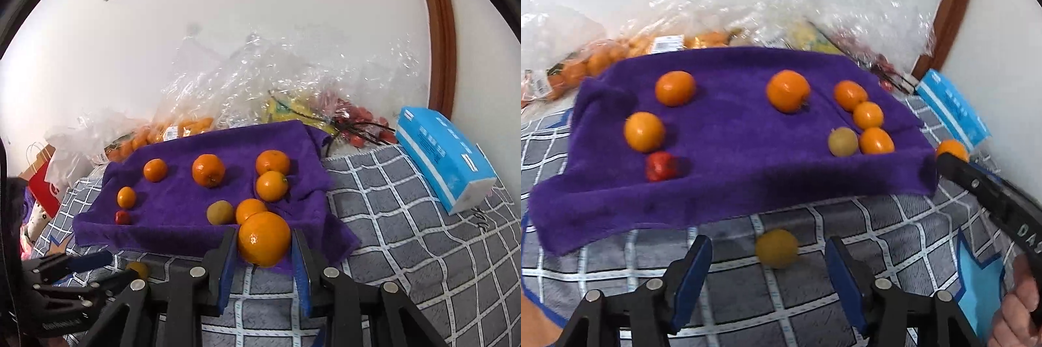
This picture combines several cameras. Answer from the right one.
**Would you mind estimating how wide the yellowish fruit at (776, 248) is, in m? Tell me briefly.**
0.026 metres wide.

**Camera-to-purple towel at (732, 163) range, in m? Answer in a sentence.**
I'd estimate 0.175 metres.

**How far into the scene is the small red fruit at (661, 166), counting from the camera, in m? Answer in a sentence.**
The camera is 0.138 metres from the small red fruit at (661, 166).

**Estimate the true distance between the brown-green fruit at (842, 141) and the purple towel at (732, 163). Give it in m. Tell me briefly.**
Roughly 0.095 metres in a straight line.

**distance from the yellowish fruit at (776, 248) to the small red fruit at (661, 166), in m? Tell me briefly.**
Somewhere around 0.091 metres.

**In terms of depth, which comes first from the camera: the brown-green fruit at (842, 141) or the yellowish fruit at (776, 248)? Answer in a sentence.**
I'd say the yellowish fruit.

